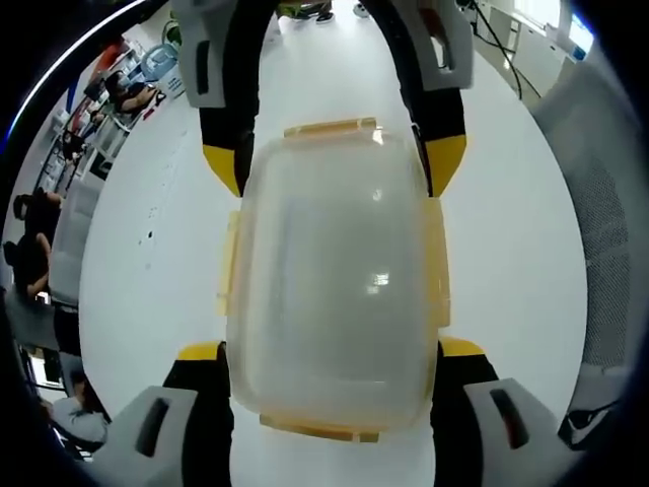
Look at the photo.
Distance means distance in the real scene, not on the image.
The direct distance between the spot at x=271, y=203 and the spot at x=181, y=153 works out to 26.9 centimeters.
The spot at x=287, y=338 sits 14.1 centimeters from the camera.
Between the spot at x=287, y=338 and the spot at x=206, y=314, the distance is 10.8 centimeters.
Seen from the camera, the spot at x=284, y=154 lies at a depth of 18.1 centimeters.
